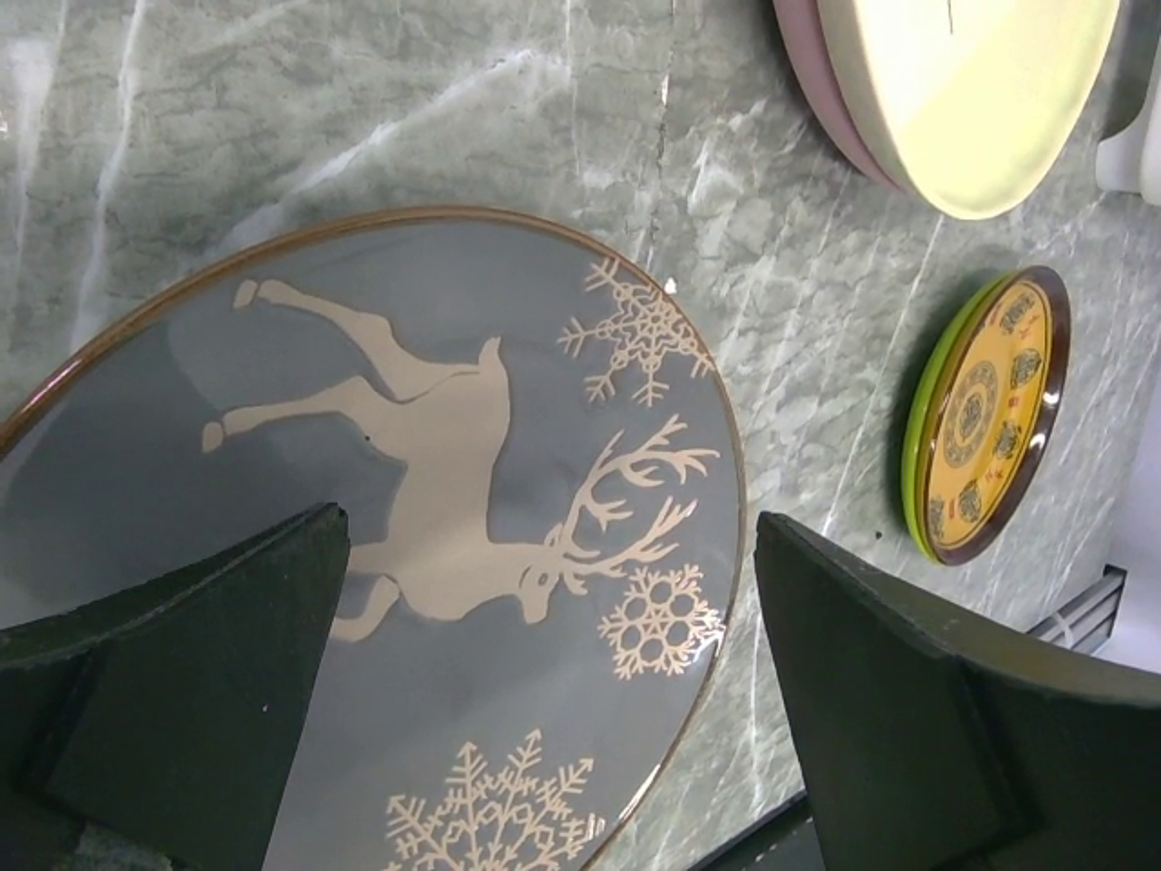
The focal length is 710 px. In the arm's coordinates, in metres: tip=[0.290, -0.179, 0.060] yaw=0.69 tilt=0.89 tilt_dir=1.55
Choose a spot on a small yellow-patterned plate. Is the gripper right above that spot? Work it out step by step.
Small yellow-patterned plate: at (989, 421)
Spot straight below the gripper: (456, 479)
Error right in the image ≈ 0.317 m
Error up in the image ≈ -0.027 m, after correcting for the viewing angle (in raw pixels, the point is above the landing spot)
Image right, in the arm's axes = (cos(yaw), sin(yaw)) = (cos(0.69), sin(0.69)) = (0.771, 0.637)
Image up, in the arm's axes = (-sin(yaw), cos(yaw)) = (-0.637, 0.771)
Move = error right × image right + error up × image up = 0.317 × (0.771, 0.637) + (-0.027) × (-0.637, 0.771) = (0.262, 0.181) m
New position = tip + move = (0.290, -0.179) + (0.262, 0.181) = (0.552, 0.002) m
Distance to move = √(0.262² + 0.181²) = 0.318 m
Lined up (within 0.02 m)? 0.318 ≥ 0.02, so no
